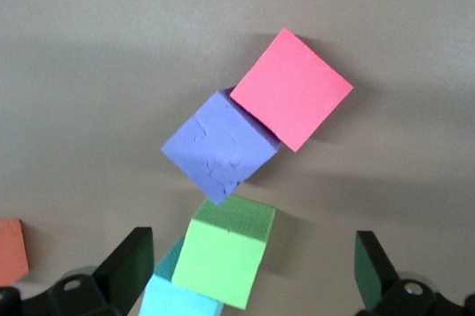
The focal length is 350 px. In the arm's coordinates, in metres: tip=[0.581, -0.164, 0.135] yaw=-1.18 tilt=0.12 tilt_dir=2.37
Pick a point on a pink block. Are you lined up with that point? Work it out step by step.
Pink block: pixel (289, 90)
Where the gripper would land: (282, 167)
Error right in the picture ≈ 0.012 m
Error up in the picture ≈ 0.071 m
Picture right, in the arm's axes = (cos(yaw), sin(yaw)) = (cos(-1.18), sin(-1.18)) = (0.381, -0.925)
Picture up, in the arm's axes = (-sin(yaw), cos(yaw)) = (0.925, 0.381)
Move = error right * picture right + error up * picture up = 0.012 * (0.381, -0.925) + 0.071 * (0.925, 0.381) = (0.070, 0.016) m
Goal = tip + move = (0.581, -0.164) + (0.070, 0.016) = (0.651, -0.148) m
Length of the move = sqrt(0.070^2 + 0.016^2) = 0.072 m
Lined up (within 0.02 m)? 0.072 >= 0.02, so no
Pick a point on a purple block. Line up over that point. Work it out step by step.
Purple block: pixel (221, 146)
Where the gripper would land: (282, 167)
Error right in the picture ≈ -0.037 m
Error up in the picture ≈ 0.031 m
Picture right, in the arm's axes = (cos(yaw), sin(yaw)) = (cos(-1.18), sin(-1.18)) = (0.381, -0.925)
Picture up, in the arm's axes = (-sin(yaw), cos(yaw)) = (0.925, 0.381)
Move = error right * picture right + error up * picture up = -0.037 * (0.381, -0.925) + 0.031 * (0.925, 0.381) = (0.015, 0.046) m
Goal = tip + move = (0.581, -0.164) + (0.015, 0.046) = (0.596, -0.118) m
Length of the move = sqrt(0.015^2 + 0.046^2) = 0.048 m
Lined up already (within 0.02 m)? 0.048 >= 0.02, so no
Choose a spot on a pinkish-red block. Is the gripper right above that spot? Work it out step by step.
Pinkish-red block: pixel (8, 256)
Where the gripper would land: (282, 167)
Error right in the picture ≈ -0.269 m
Error up in the picture ≈ -0.091 m
Picture right, in the arm's axes = (cos(yaw), sin(yaw)) = (cos(-1.18), sin(-1.18)) = (0.381, -0.925)
Picture up, in the arm's axes = (-sin(yaw), cos(yaw)) = (0.925, 0.381)
Move = error right * picture right + error up * picture up = -0.269 * (0.381, -0.925) + (-0.091) * (0.925, 0.381) = (-0.187, 0.214) m
Goal = tip + move = (0.581, -0.164) + (-0.187, 0.214) = (0.394, 0.050) m
Length of the move = sqrt((-0.187)^2 + 0.214^2) = 0.284 m
Lined up (within 0.02 m)? 0.284 >= 0.02, so no
